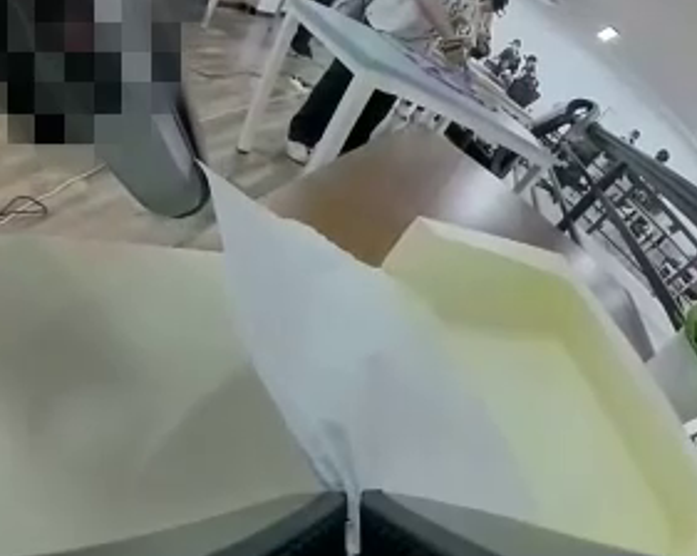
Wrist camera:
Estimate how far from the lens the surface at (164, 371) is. 16 cm
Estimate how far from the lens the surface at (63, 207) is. 108 cm
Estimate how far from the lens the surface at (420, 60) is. 137 cm
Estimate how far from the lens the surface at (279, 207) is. 30 cm
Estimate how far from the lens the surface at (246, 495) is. 14 cm
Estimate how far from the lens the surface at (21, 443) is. 11 cm
